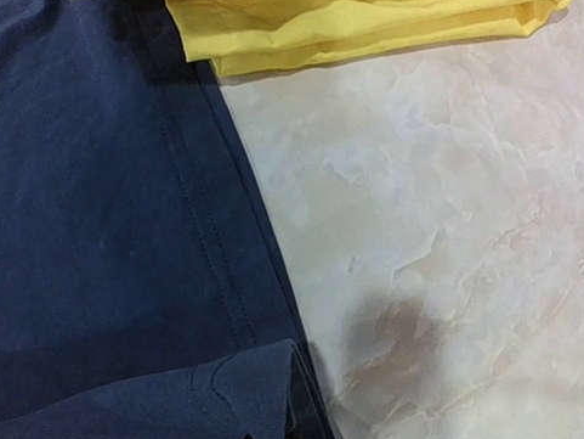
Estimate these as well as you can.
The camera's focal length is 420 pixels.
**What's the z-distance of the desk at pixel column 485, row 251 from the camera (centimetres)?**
Approx. 16.3 centimetres.

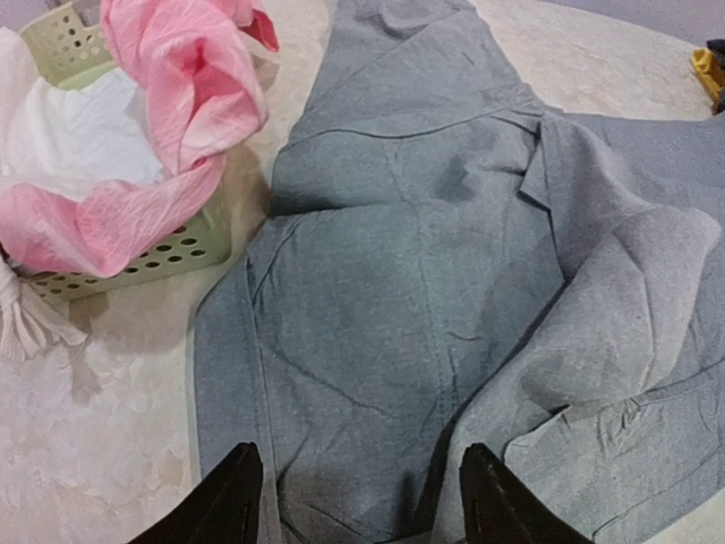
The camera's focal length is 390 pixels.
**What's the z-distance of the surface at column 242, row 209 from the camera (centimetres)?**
Approx. 24.0 centimetres.

